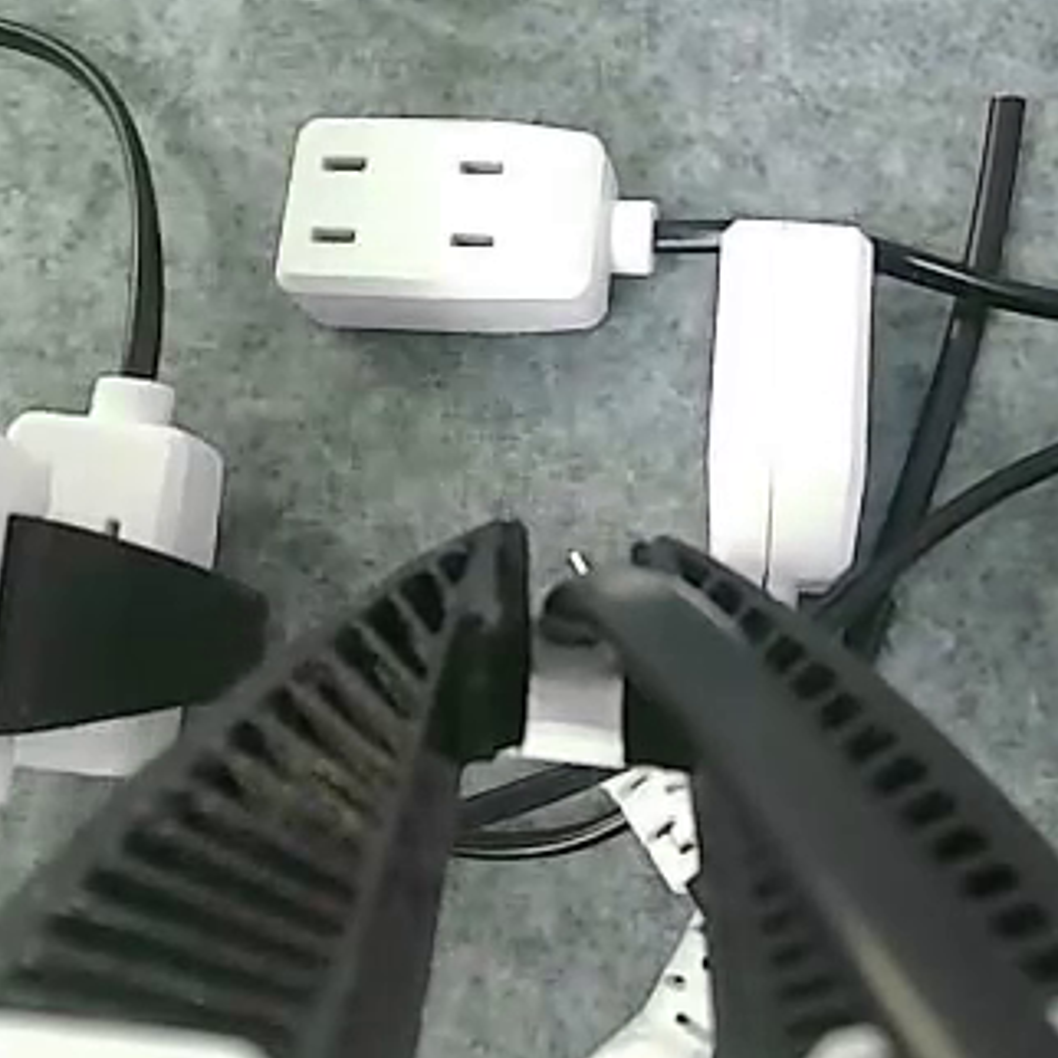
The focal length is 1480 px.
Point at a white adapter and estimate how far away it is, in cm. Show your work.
Pixel: (790, 389)
Edge pixels: (712, 406), (869, 414)
Apparent span = sqrt((869 - 712)^2 + (414 - 406)^2) = 157 px
True span: about 2.1 cm
Depth = focal length * true span / apparent span = 1480 * 2.1 / 157 = 19.8 cm
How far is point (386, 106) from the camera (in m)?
0.253
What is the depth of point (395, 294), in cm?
22.2
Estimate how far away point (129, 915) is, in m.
0.082
